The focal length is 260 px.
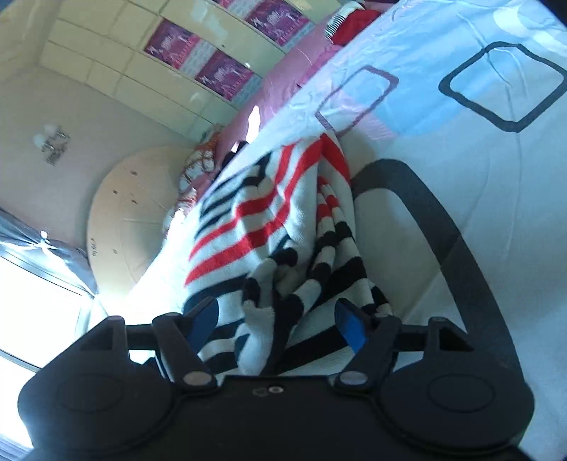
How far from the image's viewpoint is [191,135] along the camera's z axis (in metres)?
2.589

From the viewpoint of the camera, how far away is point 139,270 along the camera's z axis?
1.452 metres

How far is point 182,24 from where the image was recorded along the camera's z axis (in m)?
1.648

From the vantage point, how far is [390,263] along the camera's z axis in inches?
6.86

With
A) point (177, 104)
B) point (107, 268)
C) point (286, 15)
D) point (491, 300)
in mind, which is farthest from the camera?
point (177, 104)

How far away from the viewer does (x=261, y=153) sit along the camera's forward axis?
1.400ft

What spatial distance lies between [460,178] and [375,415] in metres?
0.168

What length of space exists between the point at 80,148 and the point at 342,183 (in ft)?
7.210

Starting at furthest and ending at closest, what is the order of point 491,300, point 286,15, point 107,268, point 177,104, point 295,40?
point 177,104 > point 295,40 > point 286,15 > point 107,268 > point 491,300

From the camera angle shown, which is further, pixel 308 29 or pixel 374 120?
pixel 308 29

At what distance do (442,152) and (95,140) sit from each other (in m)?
2.369

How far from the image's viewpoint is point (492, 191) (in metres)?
0.124

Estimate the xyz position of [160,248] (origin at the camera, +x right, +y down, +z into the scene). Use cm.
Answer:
(-77.5, 4.1, 163.7)

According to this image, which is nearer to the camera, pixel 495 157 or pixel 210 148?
pixel 495 157

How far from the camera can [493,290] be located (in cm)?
10.8

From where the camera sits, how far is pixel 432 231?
15.5 centimetres

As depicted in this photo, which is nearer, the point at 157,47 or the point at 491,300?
the point at 491,300

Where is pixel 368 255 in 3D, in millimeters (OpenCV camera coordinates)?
(69, 10, 192)

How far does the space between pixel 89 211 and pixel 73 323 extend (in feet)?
2.408

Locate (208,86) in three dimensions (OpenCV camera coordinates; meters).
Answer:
(-0.676, -1.514, 2.192)

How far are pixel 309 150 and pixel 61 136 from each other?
2065 millimetres

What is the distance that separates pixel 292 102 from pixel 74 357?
0.466 m

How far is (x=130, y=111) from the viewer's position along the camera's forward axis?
2.159 m
